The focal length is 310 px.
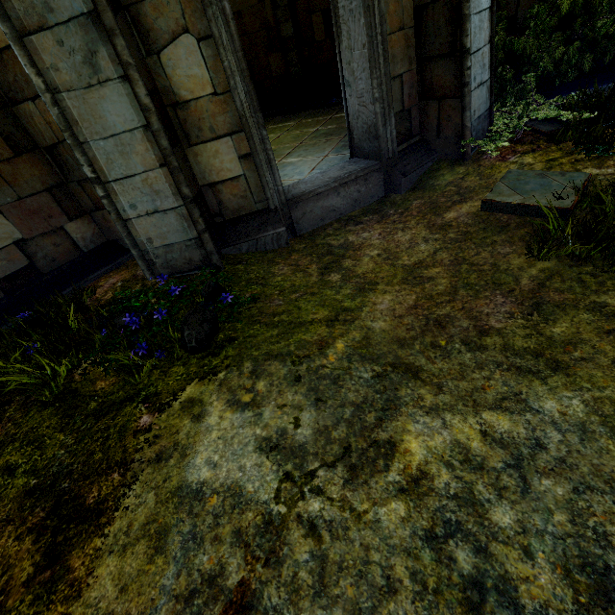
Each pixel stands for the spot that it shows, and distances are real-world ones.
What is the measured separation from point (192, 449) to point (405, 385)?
1.51 meters

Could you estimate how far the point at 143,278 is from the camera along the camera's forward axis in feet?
13.2

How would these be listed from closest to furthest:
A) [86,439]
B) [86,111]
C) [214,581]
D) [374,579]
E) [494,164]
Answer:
1. [374,579]
2. [214,581]
3. [86,439]
4. [86,111]
5. [494,164]

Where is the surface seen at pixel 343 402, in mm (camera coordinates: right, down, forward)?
(246, 646, 2100)

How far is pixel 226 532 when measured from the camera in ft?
5.39

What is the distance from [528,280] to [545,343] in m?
0.76

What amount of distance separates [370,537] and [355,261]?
8.99ft

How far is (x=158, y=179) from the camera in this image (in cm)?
325

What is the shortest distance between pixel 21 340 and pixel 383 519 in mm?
3857

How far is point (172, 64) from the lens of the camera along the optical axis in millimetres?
3268

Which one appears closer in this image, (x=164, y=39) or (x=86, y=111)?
(x=86, y=111)

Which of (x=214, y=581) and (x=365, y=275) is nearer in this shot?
(x=214, y=581)

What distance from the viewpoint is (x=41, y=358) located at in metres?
2.63

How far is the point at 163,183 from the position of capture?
10.7ft

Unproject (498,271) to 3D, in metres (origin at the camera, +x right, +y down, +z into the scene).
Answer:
(1.82, -0.34, 2.93)

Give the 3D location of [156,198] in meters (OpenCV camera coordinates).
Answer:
(-1.65, -1.19, 3.36)

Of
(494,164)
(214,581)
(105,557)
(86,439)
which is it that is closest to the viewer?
(214,581)

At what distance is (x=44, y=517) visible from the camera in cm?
194

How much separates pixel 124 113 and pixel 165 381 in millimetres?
2547

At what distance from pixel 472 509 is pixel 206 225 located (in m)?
3.75

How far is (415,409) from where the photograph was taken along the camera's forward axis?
2.01 m

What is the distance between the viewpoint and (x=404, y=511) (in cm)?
157
